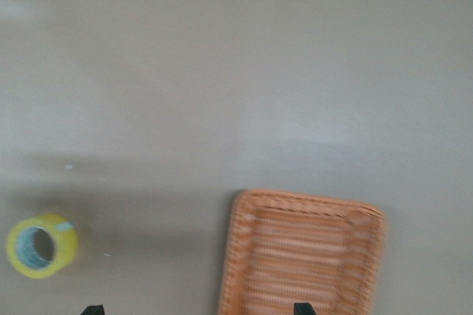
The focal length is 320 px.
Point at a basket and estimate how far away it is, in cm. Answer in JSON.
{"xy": [298, 247], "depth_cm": 57.8}
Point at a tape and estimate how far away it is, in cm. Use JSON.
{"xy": [35, 264], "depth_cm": 57.7}
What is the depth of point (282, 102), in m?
0.558
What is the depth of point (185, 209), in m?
0.585
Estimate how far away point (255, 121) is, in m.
0.564
